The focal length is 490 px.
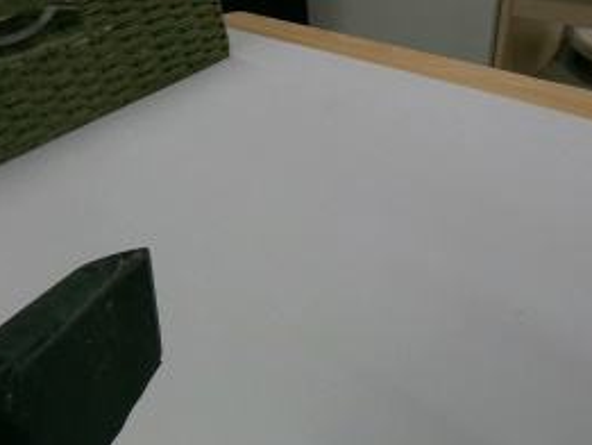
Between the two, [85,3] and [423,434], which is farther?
[85,3]

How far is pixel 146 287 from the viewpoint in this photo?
0.088 meters

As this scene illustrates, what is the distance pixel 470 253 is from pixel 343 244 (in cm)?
7.7

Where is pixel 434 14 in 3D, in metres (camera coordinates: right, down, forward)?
(0.419, -0.626, 1.460)

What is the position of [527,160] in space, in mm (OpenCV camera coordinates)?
(170, -46, 347)

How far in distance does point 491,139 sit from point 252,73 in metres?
0.261

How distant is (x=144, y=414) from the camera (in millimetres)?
234

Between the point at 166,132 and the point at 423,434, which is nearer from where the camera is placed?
the point at 423,434

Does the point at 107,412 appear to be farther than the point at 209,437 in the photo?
No

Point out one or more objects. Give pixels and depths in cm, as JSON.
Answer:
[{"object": "basket", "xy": [37, 87], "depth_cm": 43.0}]

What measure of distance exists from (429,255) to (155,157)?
239 millimetres

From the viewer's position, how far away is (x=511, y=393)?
0.213 meters

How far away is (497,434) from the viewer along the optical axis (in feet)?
0.658

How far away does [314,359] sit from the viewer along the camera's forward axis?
24.3 cm

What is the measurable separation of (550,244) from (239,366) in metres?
0.192

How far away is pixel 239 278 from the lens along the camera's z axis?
0.966ft

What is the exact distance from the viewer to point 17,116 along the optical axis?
42.6 cm

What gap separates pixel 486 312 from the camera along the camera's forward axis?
250 millimetres
